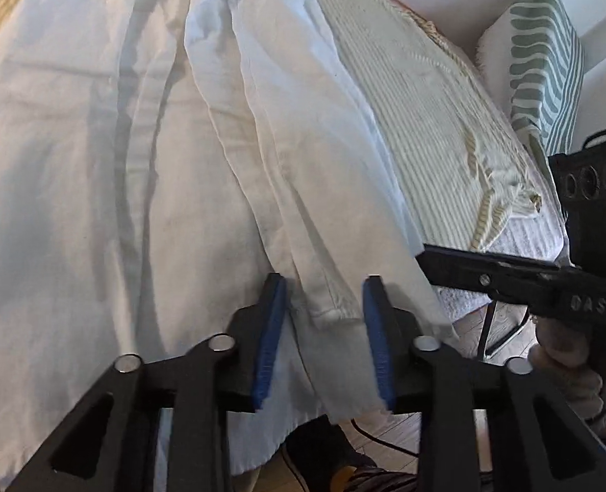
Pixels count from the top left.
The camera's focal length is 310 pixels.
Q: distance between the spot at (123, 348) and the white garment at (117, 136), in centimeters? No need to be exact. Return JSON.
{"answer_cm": 9}
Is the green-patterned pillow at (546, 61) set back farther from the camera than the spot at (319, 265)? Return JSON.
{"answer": true}
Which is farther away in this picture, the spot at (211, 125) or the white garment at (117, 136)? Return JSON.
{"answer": "spot at (211, 125)"}
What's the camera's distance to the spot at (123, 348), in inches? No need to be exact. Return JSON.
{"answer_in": 4}
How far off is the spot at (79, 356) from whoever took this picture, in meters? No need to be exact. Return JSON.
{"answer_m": 0.08}
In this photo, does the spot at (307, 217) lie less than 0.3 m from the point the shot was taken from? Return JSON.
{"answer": true}
